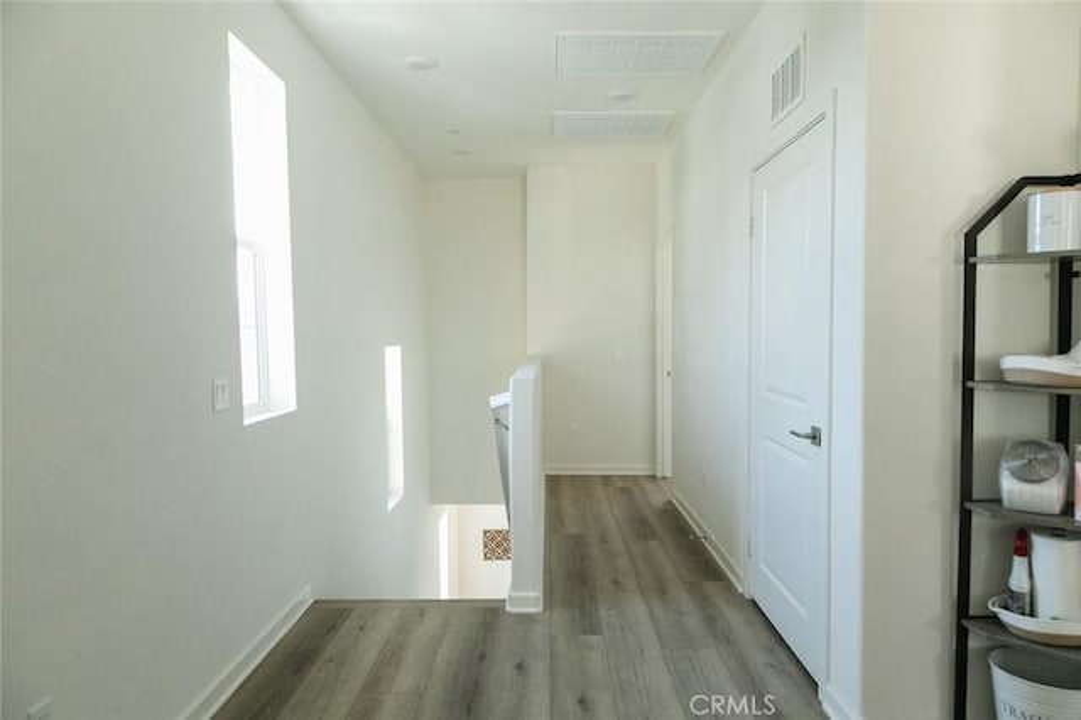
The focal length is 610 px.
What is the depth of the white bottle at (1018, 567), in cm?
190.5
